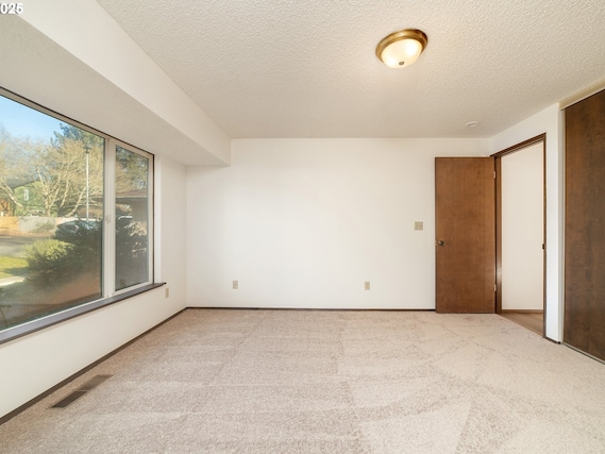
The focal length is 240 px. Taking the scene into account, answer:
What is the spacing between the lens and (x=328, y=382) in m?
1.83

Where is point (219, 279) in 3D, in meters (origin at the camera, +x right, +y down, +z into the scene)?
(-1.19, 0.76, 3.60)

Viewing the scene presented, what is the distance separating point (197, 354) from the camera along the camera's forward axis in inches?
90.4

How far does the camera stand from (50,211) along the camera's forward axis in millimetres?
2034

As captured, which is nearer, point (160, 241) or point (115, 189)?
point (115, 189)

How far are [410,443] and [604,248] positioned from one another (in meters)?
2.32

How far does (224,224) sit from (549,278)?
3.95m

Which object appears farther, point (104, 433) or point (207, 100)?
point (207, 100)

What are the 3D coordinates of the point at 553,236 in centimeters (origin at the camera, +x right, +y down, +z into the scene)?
(261, 10, 237)

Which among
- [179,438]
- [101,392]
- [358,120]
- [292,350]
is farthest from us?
[358,120]

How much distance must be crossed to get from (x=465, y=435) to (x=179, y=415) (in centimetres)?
170

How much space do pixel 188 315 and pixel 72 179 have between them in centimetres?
203

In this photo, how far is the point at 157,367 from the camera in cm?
210

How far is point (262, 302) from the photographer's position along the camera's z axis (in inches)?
139

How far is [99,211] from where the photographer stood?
244cm

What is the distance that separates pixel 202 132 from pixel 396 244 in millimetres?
2843

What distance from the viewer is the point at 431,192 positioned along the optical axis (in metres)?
3.36

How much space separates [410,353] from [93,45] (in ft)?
10.5

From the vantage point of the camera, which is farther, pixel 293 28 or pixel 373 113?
pixel 373 113

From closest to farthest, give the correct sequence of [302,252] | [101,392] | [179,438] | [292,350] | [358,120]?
[179,438] < [101,392] < [292,350] < [358,120] < [302,252]

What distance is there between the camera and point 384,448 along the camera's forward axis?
1.27m

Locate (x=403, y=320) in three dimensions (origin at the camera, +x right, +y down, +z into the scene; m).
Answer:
(1.30, 1.19, 3.01)

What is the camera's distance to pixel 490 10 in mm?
1322
